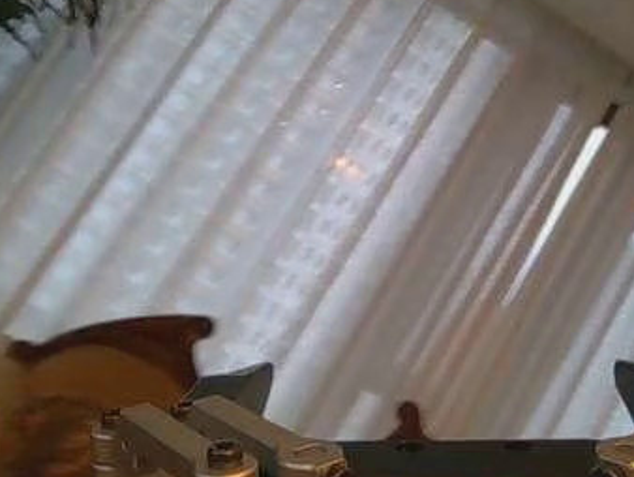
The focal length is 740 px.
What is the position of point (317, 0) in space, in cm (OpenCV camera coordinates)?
(0.4, -78.5, 241.0)

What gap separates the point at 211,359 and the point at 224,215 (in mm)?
450

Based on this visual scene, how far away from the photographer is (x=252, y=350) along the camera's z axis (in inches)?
92.86

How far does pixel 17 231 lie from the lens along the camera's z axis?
2346 mm

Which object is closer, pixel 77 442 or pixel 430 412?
pixel 77 442

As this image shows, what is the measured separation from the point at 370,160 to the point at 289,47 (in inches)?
17.74

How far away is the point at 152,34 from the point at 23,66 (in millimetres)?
402

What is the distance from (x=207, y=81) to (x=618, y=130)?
4.645 ft

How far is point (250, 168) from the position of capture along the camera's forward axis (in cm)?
238.7

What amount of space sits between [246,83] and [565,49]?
3.618 ft

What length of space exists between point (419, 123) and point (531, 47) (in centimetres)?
48.6

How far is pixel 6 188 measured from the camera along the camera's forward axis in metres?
2.352

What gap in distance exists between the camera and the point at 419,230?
2417 mm

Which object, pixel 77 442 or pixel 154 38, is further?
pixel 154 38

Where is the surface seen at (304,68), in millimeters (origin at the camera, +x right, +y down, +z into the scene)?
(-37, -557, 2404)

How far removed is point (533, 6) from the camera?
245.4 cm

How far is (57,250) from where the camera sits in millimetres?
2347

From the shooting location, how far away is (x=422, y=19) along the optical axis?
2.430 m

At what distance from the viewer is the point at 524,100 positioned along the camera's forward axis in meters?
2.453

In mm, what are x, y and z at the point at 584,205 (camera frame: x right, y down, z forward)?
(928, -114, 2468)
